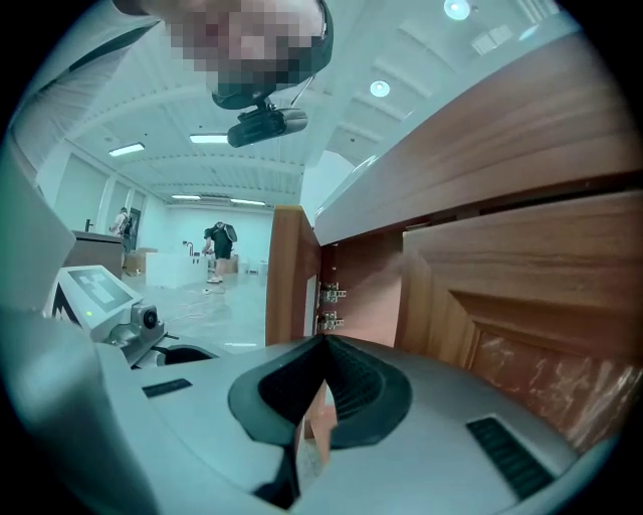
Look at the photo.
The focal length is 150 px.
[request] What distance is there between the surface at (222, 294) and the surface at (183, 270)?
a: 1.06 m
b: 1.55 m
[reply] a: 1.06 m
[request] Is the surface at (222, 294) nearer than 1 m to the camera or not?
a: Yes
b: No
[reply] b: No
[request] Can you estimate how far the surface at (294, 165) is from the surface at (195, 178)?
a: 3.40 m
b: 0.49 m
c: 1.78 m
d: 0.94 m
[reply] a: 3.40 m
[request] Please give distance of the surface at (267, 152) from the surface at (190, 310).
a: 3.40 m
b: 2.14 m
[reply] a: 3.40 m
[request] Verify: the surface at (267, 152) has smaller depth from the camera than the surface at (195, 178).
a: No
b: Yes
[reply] b: Yes
